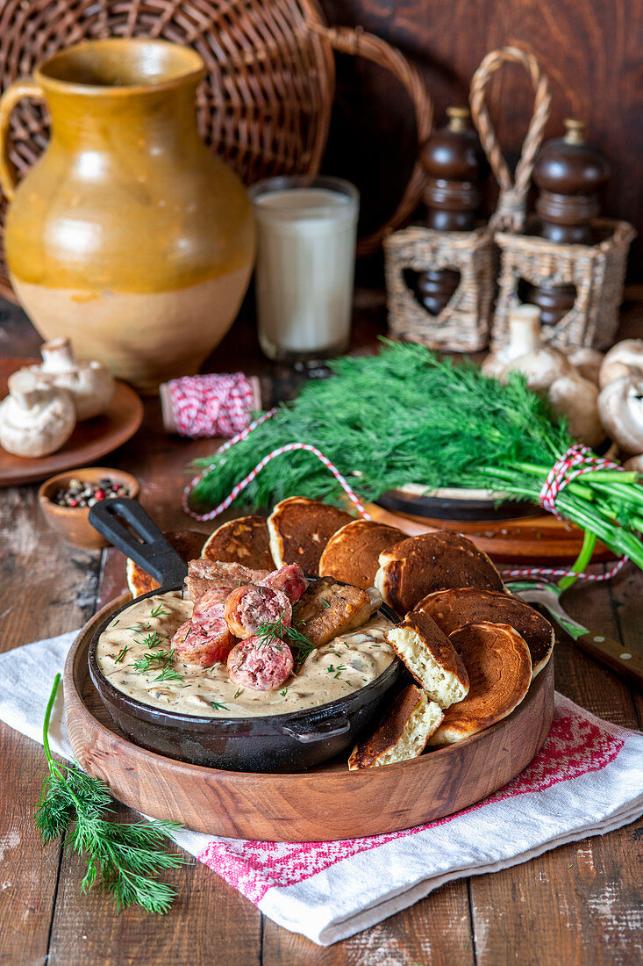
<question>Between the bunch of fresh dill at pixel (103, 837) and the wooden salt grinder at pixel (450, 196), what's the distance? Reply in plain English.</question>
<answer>757 mm</answer>
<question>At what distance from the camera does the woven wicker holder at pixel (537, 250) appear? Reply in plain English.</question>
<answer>The depth is 1334 mm.</answer>
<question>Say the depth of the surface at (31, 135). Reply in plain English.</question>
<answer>The depth is 1425 mm.</answer>
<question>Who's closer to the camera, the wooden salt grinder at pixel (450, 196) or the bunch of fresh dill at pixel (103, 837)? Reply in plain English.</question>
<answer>The closer one is the bunch of fresh dill.</answer>
